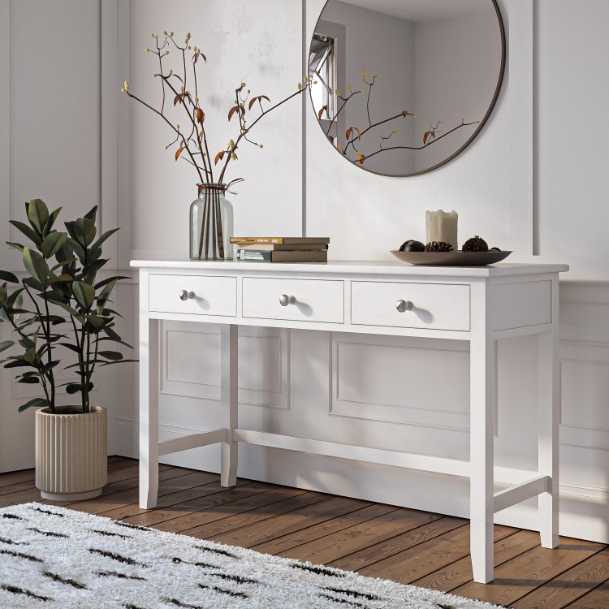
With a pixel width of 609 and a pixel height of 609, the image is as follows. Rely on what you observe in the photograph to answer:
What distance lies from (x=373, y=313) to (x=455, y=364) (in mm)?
603

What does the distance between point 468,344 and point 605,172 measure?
2.32 ft

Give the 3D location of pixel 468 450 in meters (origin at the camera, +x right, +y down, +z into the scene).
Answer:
(0.57, 0.50, 3.04)

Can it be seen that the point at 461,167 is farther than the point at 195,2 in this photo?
No

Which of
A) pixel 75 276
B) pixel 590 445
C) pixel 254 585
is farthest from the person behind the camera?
pixel 75 276

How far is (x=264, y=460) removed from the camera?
11.6 feet

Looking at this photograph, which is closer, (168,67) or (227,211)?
(227,211)

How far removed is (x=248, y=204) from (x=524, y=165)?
1186 millimetres

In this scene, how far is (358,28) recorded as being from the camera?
127 inches

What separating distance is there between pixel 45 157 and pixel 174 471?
146 centimetres

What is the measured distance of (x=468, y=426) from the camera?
3021 millimetres

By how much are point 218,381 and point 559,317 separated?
4.91 feet

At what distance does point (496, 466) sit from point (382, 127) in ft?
4.10

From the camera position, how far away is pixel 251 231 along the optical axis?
11.8 ft

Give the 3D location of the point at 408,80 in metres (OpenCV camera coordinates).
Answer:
(0.37, -0.78, 3.09)

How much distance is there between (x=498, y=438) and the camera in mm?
2973

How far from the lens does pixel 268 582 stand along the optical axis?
2.34 m

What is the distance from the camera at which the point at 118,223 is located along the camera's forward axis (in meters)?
4.04

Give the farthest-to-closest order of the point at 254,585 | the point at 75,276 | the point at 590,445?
the point at 75,276 > the point at 590,445 > the point at 254,585

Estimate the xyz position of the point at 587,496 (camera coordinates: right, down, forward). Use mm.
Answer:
(892, 605, 2781)

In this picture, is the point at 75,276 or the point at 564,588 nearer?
the point at 564,588

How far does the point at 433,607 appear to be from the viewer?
7.16ft

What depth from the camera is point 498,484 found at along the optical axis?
2.98 m
